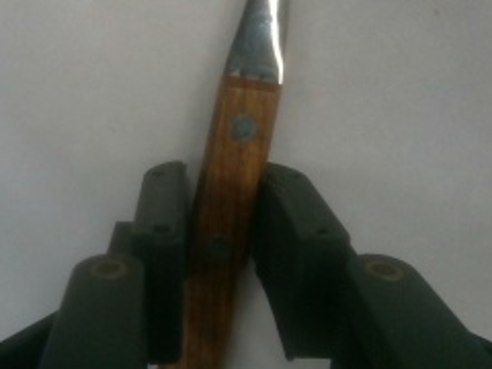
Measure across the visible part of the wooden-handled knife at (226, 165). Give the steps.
Actual size ≈ 1.1 cm
Edge pixels: (203, 161), (261, 173)
Size in the image = √((261 − 203)² + (173 − 161)²) = 59 px
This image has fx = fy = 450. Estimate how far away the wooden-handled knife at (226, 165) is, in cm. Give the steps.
Depth = focal length × actual size ÷ size in the image = 450 × 1.1 ÷ 59 = 8.4 cm
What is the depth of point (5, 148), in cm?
11.3
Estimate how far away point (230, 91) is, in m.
0.082
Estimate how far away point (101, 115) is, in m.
0.110
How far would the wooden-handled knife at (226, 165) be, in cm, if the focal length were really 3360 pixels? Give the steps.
Depth = focal length × actual size ÷ size in the image = 3360 × 1.1 ÷ 59 = 62.6 cm
